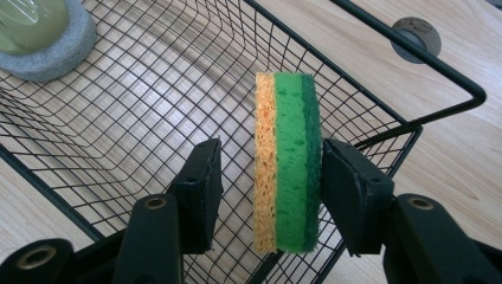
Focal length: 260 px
**Question:** With x growing to the right, is centre_x minus the pale green handle's x greater than zero?
**Answer:** yes

**Question:** Would the pale green handle be left of centre in a horizontally flipped copy of this image?
**Answer:** no

**Question:** If the two were slid sideways, each keeping its distance from the camera, until they overlapped in the picture, which of the sponge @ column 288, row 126 or the pale green handle would be partly hidden?
**Answer:** the pale green handle

